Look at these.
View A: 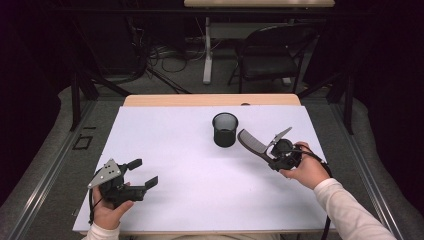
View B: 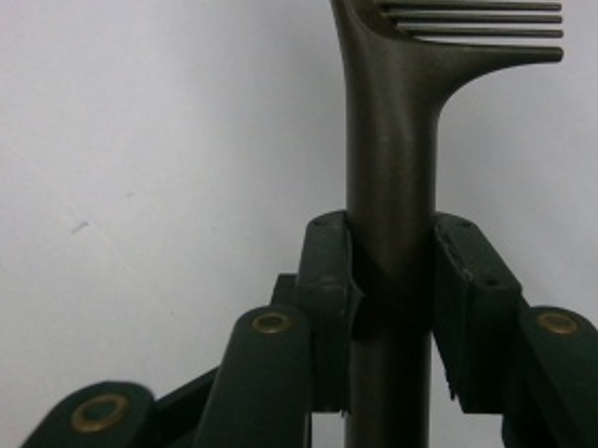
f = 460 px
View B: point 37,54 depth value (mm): 168
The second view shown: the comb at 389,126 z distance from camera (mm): 77
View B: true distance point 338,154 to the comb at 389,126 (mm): 88
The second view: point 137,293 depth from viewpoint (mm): 161
